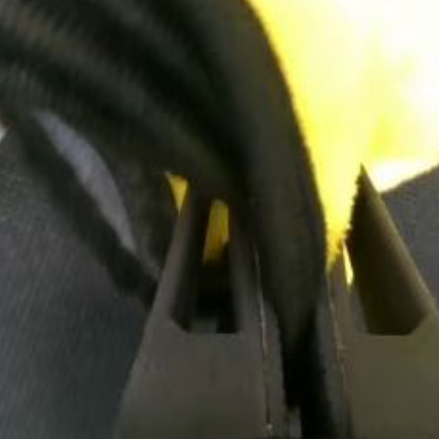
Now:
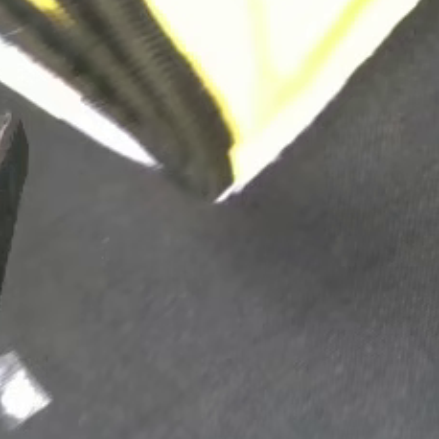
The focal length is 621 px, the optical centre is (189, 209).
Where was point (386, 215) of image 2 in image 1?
out of view
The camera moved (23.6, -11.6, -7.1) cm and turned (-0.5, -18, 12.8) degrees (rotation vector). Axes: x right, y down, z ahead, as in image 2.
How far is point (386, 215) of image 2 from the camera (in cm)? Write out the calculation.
In image 1: out of view, so can't triangulate
Estimated depth ≈ 19.9 cm
